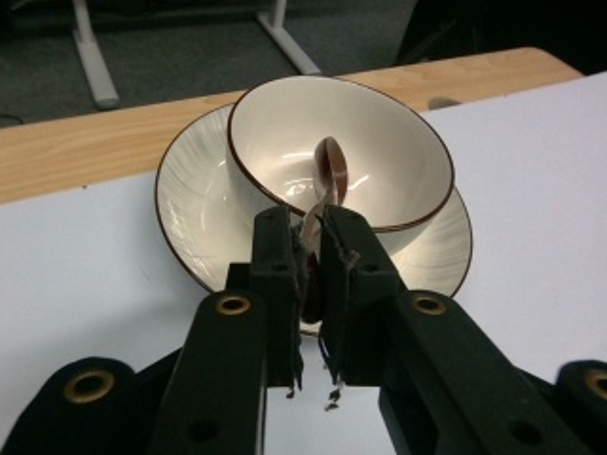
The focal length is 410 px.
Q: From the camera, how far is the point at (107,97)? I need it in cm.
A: ~119.5 cm
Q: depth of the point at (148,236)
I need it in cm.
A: ~22.8 cm
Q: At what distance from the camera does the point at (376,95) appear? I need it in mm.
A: ~238 mm
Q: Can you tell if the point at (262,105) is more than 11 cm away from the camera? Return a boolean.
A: true
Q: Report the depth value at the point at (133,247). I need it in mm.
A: ~221 mm
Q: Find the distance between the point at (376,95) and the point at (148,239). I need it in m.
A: ~0.153 m
